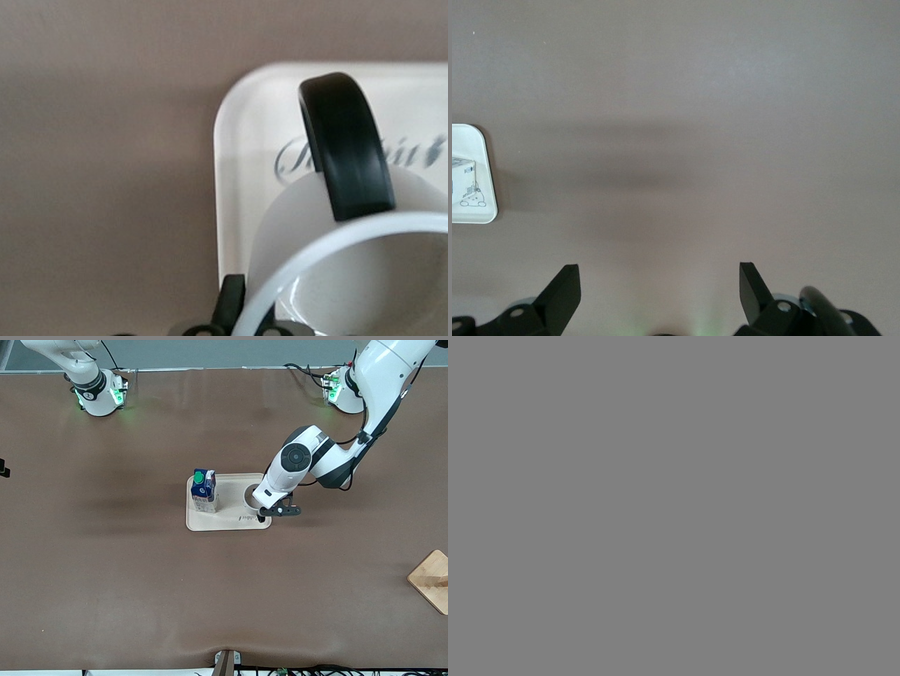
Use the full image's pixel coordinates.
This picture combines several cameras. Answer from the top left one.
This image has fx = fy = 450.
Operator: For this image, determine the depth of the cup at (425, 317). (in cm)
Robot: Approximately 18.3 cm.
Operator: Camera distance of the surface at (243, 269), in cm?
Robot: Roughly 24.6 cm from the viewpoint.
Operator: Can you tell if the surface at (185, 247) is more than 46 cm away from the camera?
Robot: no
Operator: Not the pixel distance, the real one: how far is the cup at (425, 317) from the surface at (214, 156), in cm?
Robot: 12.3 cm or so.
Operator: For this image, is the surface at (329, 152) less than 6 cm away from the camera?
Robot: no
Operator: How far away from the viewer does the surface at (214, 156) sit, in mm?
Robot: The surface at (214, 156) sits about 234 mm away.
